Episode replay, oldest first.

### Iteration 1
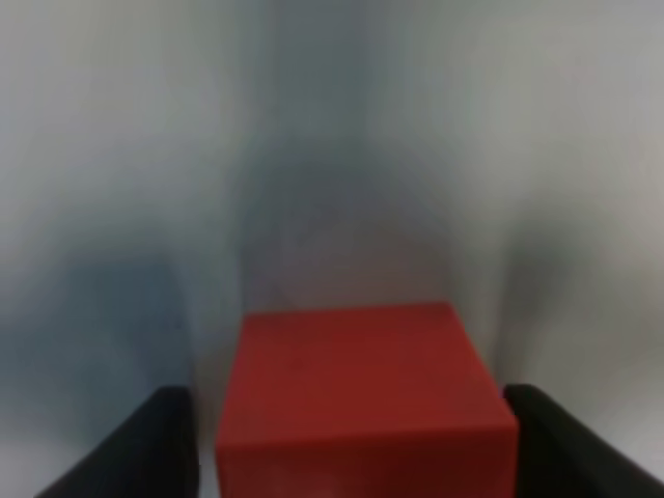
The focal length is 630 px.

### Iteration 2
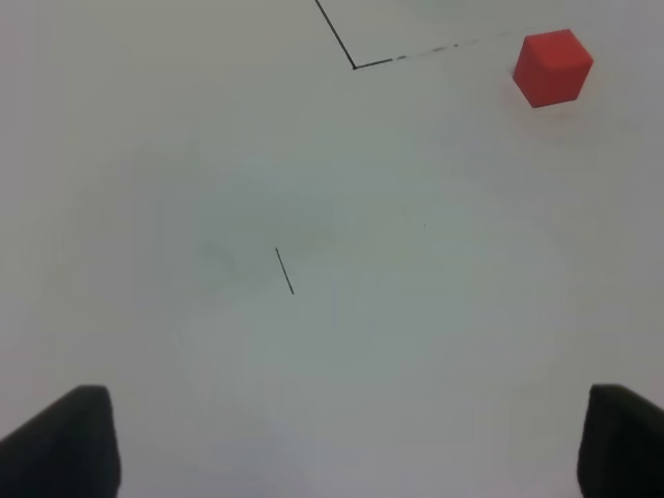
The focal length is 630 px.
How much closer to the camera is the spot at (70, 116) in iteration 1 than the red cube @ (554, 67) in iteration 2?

35.7 centimeters

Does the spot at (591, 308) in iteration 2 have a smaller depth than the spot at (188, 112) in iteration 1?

no

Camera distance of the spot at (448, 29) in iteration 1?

11.7 centimeters

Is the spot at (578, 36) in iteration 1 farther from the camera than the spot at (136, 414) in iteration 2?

no

